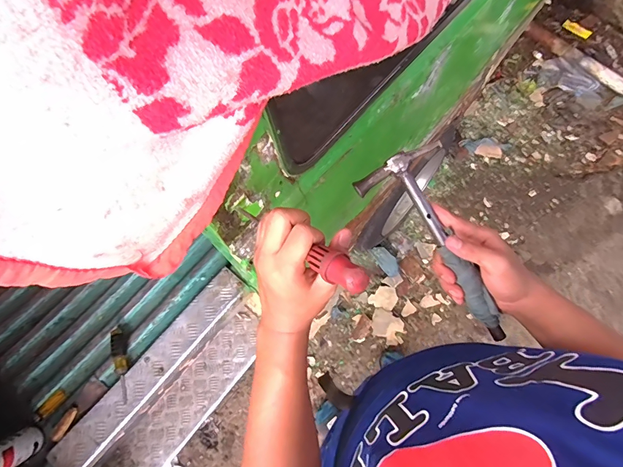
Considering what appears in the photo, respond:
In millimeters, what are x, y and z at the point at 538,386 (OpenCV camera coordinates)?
(165, 111, 274)

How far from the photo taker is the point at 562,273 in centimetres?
138.2

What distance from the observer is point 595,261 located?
4.563 ft

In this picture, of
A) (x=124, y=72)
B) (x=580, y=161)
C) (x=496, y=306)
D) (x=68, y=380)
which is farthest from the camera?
(x=580, y=161)

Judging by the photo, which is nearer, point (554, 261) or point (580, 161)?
point (554, 261)

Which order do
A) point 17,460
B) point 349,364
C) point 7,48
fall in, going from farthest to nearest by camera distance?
point 349,364 → point 17,460 → point 7,48

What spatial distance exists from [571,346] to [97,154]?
0.493m

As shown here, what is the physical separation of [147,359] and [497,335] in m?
0.793

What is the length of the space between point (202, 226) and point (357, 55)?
0.774 feet

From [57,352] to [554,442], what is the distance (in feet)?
3.507

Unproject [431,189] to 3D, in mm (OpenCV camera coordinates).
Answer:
(488, -178, 1532)

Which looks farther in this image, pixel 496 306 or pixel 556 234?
pixel 556 234

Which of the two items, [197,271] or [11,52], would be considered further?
[197,271]

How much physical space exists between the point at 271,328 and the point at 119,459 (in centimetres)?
101.3

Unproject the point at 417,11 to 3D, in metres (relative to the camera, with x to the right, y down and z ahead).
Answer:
(0.118, -0.247, 0.421)

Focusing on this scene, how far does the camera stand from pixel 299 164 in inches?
20.23

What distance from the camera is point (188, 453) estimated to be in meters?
1.232

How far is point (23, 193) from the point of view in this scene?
28.3cm

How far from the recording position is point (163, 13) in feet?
0.731

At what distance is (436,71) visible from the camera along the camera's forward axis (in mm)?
670

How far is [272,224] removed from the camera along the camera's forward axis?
32.5 centimetres

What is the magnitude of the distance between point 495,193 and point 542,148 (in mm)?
315

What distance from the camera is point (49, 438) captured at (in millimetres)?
862
